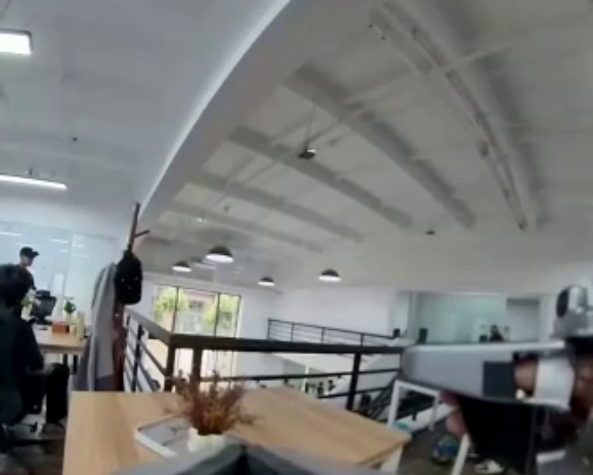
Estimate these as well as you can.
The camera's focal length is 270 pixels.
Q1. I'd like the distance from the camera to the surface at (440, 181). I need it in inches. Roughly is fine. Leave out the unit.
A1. 181

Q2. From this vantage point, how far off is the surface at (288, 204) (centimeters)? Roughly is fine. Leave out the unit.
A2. 602

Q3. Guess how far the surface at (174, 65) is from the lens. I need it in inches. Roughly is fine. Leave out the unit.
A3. 105

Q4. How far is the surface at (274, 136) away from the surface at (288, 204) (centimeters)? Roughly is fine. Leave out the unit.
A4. 212

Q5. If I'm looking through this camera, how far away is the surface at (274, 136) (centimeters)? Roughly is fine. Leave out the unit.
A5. 405

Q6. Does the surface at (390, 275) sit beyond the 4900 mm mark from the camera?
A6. Yes

